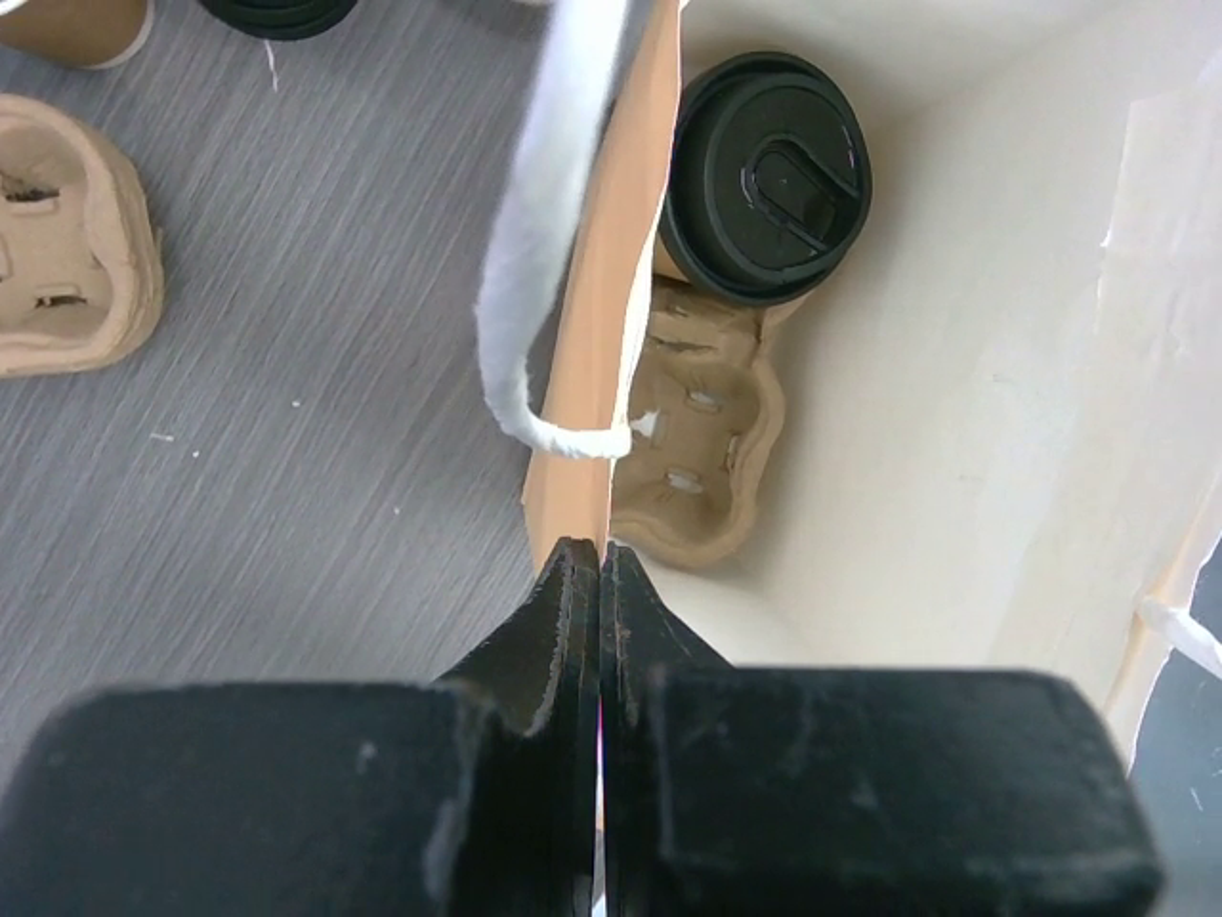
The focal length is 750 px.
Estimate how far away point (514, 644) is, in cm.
9.1
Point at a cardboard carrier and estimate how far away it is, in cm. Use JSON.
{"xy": [969, 476], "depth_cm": 23.5}
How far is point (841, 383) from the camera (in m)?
0.31
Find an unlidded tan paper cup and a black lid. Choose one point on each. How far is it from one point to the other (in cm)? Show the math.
Unlidded tan paper cup: at (73, 33), depth ~ 29.8 cm
Black lid: at (766, 209), depth ~ 27.6 cm
Difference across the image ~ 28.4 cm
Depth difference = 29.8 - 27.6 = 2.2 cm
Total distance = sqrt(difference across the image**2 + depth difference**2) = sqrt(28.4**2 + 2.2**2) = 28.5 cm
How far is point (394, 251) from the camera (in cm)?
36.7
